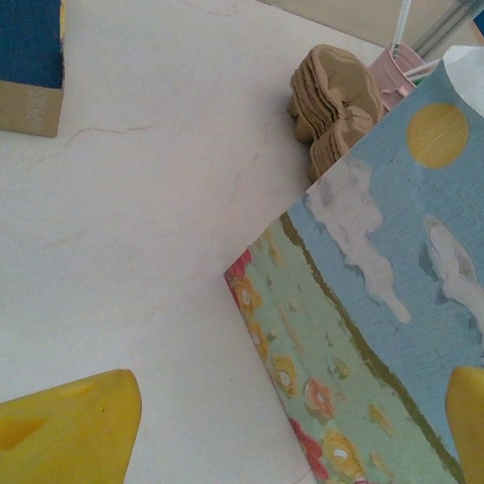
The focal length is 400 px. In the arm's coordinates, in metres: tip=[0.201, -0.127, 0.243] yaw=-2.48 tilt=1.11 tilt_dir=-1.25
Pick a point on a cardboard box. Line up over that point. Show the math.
Cardboard box: pixel (13, 52)
Spot straight below the gripper: (99, 451)
Offset right in the image ≈ -0.133 m
Offset up in the image ≈ 0.264 m
Image right, in the arm's axes = (cos(yaw), sin(yaw)) = (cos(-2.48), sin(-2.48)) = (-0.789, -0.614)
Image up, in the arm's axes = (-sin(yaw), cos(yaw)) = (0.614, -0.789)
Move = offset right × image right + offset up × image up = -0.133 × (-0.789, -0.614) + 0.264 × (0.614, -0.789) = (0.267, -0.127) m
Goal = tip + move = (0.201, -0.127) + (0.267, -0.127) = (0.468, -0.254) m
Distance to move = √(0.267² + (-0.127)²) = 0.296 m
Lined up before moving (within 0.02 m)? 0.296 ≥ 0.02, so no
